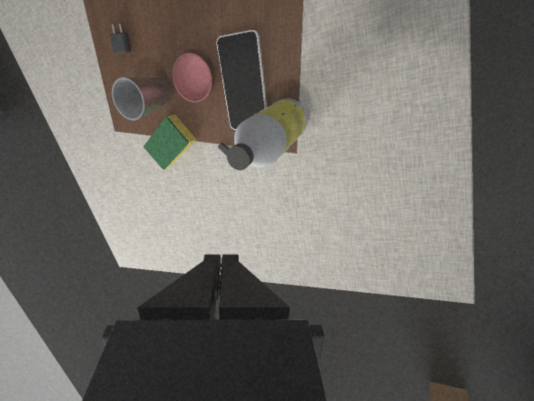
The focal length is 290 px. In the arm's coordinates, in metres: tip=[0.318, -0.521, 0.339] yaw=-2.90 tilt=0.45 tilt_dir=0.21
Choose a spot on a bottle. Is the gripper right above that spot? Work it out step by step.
Bottle: pixel (267, 135)
Spot straight below the gripper: (338, 110)
Offset right in the picture ≈ -0.061 m
Offset up in the picture ≈ -0.005 m
Picture right, in the arm's axes = (cos(yaw), sin(yaw)) = (cos(-2.90), sin(-2.90)) = (-0.971, -0.239)
Picture up, in the arm's axes = (-sin(yaw), cos(yaw)) = (0.239, -0.971)
Move = offset right * picture right + offset up * picture up = -0.061 * (-0.971, -0.239) + (-0.005) * (0.239, -0.971) = (0.058, 0.019) m
New position = tip + move = (0.318, -0.521) + (0.058, 0.019) = (0.376, -0.502) m
Distance to move = sqrt(0.058^2 + 0.019^2) = 0.061 m
Lined up (within 0.02 m)? 0.061 >= 0.02, so no
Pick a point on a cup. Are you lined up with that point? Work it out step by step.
Cup: pixel (149, 91)
Spot straight below the gripper: (338, 110)
Offset right in the picture ≈ -0.309 m
Offset up in the picture ≈ 0.015 m
Picture right, in the arm's axes = (cos(yaw), sin(yaw)) = (cos(-2.90), sin(-2.90)) = (-0.971, -0.239)
Picture up, in the arm's axes = (-sin(yaw), cos(yaw)) = (0.239, -0.971)
Move = offset right * picture right + offset up * picture up = -0.309 * (-0.971, -0.239) + 0.015 * (0.239, -0.971) = (0.304, 0.059) m
New position = tip + move = (0.318, -0.521) + (0.304, 0.059) = (0.622, -0.462) m
Distance to move = sqrt(0.304^2 + 0.059^2) = 0.310 m
Lined up (within 0.02 m)? 0.310 >= 0.02, so no
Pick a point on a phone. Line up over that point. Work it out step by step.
Phone: pixel (242, 75)
Spot straight below the gripper: (338, 110)
Offset right in the picture ≈ -0.164 m
Offset up in the picture ≈ 0.044 m
Picture right, in the arm's axes = (cos(yaw), sin(yaw)) = (cos(-2.90), sin(-2.90)) = (-0.971, -0.239)
Picture up, in the arm's axes = (-sin(yaw), cos(yaw)) = (0.239, -0.971)
Move = offset right * picture right + offset up * picture up = -0.164 * (-0.971, -0.239) + 0.044 * (0.239, -0.971) = (0.170, -0.004) m
New position = tip + move = (0.318, -0.521) + (0.170, -0.004) = (0.488, -0.525) m
Distance to move = sqrt(0.170^2 + (-0.004)^2) = 0.170 m
Lined up before moving (within 0.02 m)? 0.170 >= 0.02, so no
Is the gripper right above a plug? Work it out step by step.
Plug: pixel (223, 148)
Spot straight below the gripper: (338, 110)
Offset right in the picture ≈ -0.203 m
Offset up in the picture ≈ -0.095 m
Picture right, in the arm's axes = (cos(yaw), sin(yaw)) = (cos(-2.90), sin(-2.90)) = (-0.971, -0.239)
Picture up, in the arm's axes = (-sin(yaw), cos(yaw)) = (0.239, -0.971)
Move = offset right * picture right + offset up * picture up = -0.203 * (-0.971, -0.239) + (-0.095) * (0.239, -0.971) = (0.174, 0.141) m
New position = tip + move = (0.318, -0.521) + (0.174, 0.141) = (0.492, -0.380) m
Distance to move = sqrt(0.174^2 + 0.141^2) = 0.224 m
Lined up (within 0.02 m)? 0.224 >= 0.02, so no
